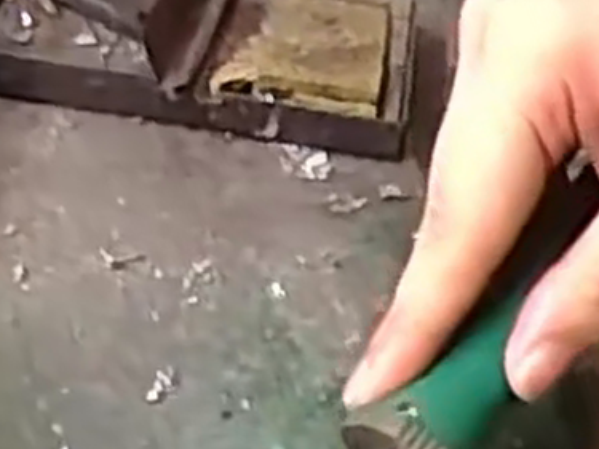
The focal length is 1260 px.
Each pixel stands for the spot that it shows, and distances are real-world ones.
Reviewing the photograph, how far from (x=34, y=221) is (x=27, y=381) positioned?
2.28 inches

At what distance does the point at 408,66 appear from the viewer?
424 mm

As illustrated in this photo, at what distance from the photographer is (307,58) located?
0.418 meters

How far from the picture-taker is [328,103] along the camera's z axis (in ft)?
1.331

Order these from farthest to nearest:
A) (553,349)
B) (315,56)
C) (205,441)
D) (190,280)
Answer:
(315,56) → (190,280) → (205,441) → (553,349)

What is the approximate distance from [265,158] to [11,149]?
0.267ft

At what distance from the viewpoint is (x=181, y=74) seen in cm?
39.7

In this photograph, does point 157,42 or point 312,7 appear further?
point 312,7

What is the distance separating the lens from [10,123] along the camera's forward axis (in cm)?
41.2

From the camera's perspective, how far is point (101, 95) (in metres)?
0.410

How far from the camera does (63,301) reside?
364 millimetres

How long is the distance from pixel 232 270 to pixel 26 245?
2.43 inches

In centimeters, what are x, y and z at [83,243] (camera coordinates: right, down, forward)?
(-6.4, 0.6, 37.8)

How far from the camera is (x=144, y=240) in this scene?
38.3cm

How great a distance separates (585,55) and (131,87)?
17.8 cm

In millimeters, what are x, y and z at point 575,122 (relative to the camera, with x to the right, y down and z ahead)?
(60, -22, 274)

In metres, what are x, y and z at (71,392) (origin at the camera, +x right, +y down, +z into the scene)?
(-0.062, 0.045, 0.343)

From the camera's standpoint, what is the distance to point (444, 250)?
0.283m

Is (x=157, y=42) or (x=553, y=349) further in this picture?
(x=157, y=42)

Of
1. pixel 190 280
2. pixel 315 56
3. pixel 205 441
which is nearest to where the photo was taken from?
pixel 205 441

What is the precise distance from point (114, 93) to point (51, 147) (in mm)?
27

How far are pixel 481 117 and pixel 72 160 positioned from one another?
16.4 cm
